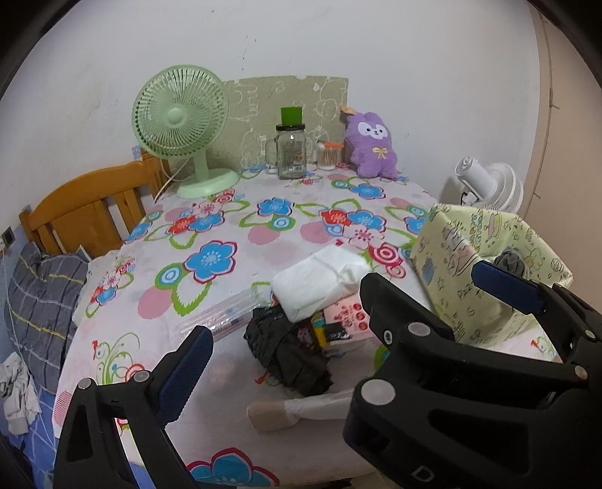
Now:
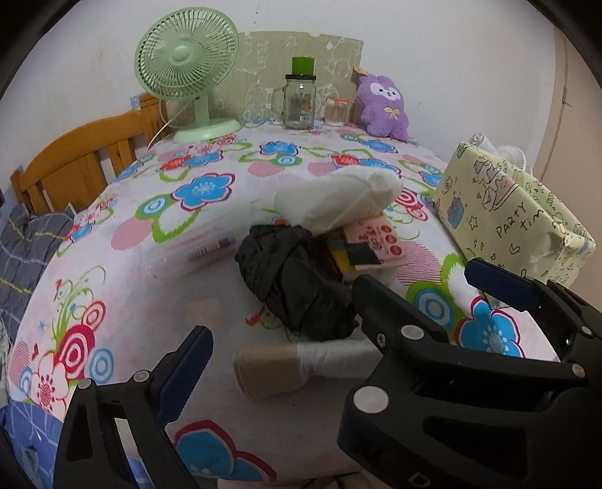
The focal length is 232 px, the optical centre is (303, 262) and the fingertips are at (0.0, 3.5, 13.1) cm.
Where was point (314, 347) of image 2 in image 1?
[295, 403]
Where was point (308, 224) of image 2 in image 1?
[295, 314]
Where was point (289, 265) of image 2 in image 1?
[281, 348]
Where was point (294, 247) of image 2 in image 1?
[284, 336]
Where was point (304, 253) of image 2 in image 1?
[292, 338]
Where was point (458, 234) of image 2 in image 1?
[430, 291]
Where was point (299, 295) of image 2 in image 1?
[290, 366]
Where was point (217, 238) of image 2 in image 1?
[228, 316]
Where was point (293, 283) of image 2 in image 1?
[285, 358]
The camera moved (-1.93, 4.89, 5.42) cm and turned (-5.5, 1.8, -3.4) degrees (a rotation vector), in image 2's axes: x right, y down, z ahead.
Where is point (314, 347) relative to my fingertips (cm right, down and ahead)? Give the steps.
In image 1: (295, 403)
Lens distortion: too large to triangulate
Depth ≈ 10.6 cm
Right of the camera ≈ 0.5 cm
Down from the camera ≈ 4.1 cm
From the fingertips = (right, down, depth) - fingertips = (0.5, 4.1, 10.6) - (0.0, 3.5, 13.1) = (0.5, 0.6, -2.5) cm
Between the fingers? maybe
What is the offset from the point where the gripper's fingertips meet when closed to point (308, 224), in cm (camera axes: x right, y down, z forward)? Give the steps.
In image 1: (295, 314)
Lens distortion: small
Without the rotation = (295, 314) rotated by (5.5, -1.8, 3.4) degrees = (286, 290)
Shift in y = 290 - 224 = 66 px
Pixels from centre = 290 - 262 = 28 px
Depth = (focal length × move down - pixels from centre × move ahead) / shift = (232 × 4.89 - 28 × 5.42) / 66 = (1134.48 - 151.76) / 66 = 982.72 / 66 = 14.9 cm
Right of the camera = (x - centre x) × depth / focal length = (308 - 303) × 14.9 / 232 = 0.3 cm
Down from the camera = (y - centre y) × depth / focal length = (224 - 262) × 14.9 / 232 = -2.4 cm
From the fingertips = (right, down, depth) - fingertips = (0.3, -2.4, 14.9) - (0.0, 3.5, 13.1) = (0.3, -5.9, 1.8) cm
Between the fingers? no
